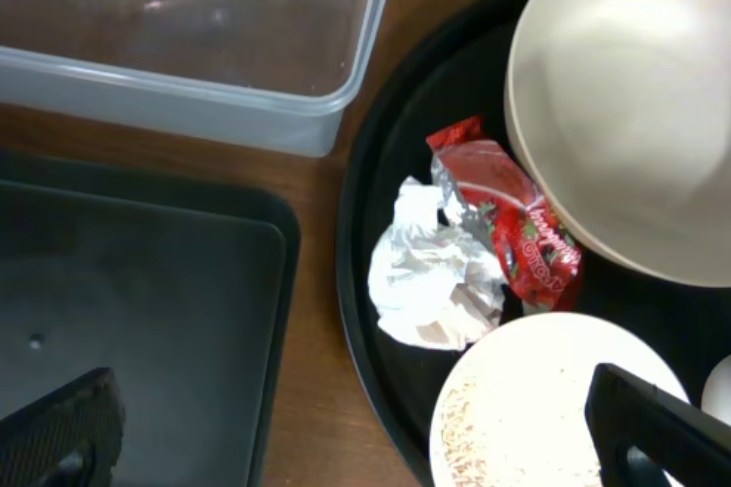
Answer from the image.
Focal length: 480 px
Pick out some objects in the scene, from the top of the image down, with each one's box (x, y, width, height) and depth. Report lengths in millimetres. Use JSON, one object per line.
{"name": "red candy wrapper", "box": [427, 117, 155, 193], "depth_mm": 252}
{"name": "white bowl", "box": [430, 313, 258, 174], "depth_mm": 242}

